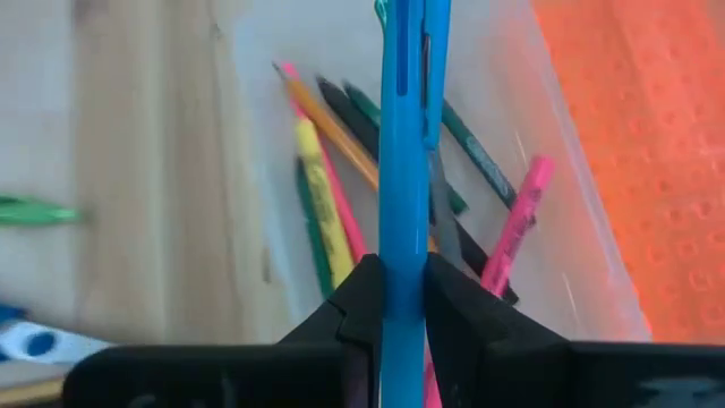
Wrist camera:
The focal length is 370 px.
Depth to the orange pencil @ column 338, row 138, please.
177 mm
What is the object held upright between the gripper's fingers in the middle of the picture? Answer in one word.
Pen
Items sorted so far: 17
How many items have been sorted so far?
17 items
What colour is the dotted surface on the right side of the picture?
The dotted surface on the right is bright orange.
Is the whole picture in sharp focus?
No, the picture is rather soft, and the left side looks especially blurry.
